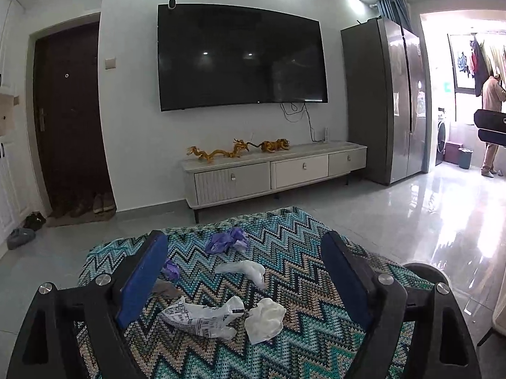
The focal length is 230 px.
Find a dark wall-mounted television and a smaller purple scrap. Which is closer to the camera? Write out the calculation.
Dark wall-mounted television: pixel (220, 55), depth ≈ 154.2 cm
Smaller purple scrap: pixel (220, 241), depth ≈ 45.8 cm
Compare the depths: 45.8 < 154.2
Answer: smaller purple scrap
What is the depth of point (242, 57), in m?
1.613
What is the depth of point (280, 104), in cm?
190.1
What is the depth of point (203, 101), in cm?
158.8
